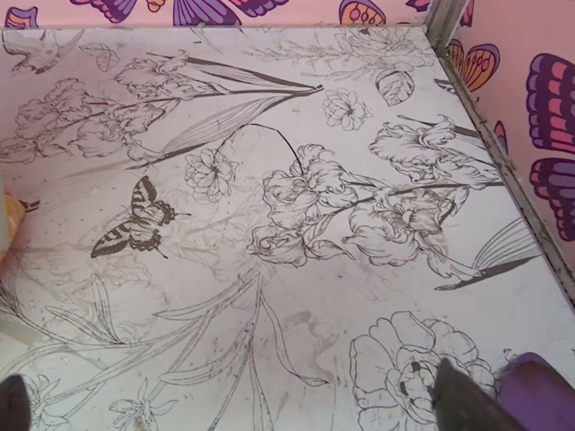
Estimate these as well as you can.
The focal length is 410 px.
Could you estimate how far the surface at (x=185, y=290) is from the camera, in metres? Roughly is fine.
Answer: 0.34 metres
What's the distance to the surface at (x=502, y=142) from the camera position, in metres? Roughly is fine.
Answer: 0.54 metres
The surface at (x=171, y=88) — depth, in metres? Roughly is fine.
Answer: 0.47 metres
